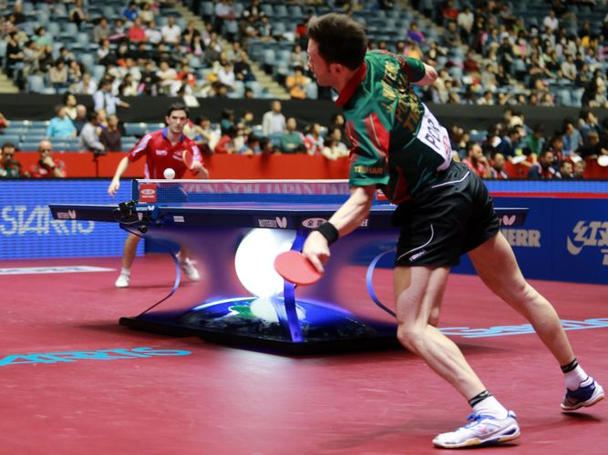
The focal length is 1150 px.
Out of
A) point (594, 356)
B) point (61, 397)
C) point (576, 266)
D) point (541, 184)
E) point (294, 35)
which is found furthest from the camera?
point (294, 35)

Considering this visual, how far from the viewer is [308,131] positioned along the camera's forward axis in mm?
20143

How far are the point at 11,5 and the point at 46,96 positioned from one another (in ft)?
14.0

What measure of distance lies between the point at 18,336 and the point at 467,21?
22337mm

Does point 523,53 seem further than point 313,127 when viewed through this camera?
Yes

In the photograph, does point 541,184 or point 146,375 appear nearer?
point 146,375

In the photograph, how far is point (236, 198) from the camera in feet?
31.8

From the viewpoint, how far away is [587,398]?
215 inches

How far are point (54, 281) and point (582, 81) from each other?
60.0ft

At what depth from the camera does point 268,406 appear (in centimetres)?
568

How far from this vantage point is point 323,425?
5.26 metres

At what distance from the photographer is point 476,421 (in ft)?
15.7

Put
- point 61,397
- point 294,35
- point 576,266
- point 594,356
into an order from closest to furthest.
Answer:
point 61,397 → point 594,356 → point 576,266 → point 294,35

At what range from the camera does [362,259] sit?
7962mm

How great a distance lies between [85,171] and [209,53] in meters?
6.62

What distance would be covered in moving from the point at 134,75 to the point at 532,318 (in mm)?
15905

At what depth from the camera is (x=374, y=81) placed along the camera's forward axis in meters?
4.87

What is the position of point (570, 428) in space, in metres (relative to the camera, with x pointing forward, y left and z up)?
(5.24, -1.21, -0.91)

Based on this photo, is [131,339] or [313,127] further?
[313,127]

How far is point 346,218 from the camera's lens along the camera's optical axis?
4.55 metres

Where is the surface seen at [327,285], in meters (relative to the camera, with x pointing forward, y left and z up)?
(8.06, -0.17, -0.40)

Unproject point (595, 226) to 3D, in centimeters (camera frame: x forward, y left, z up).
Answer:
(1314, -332, 2)

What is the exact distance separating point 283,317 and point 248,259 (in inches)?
27.4
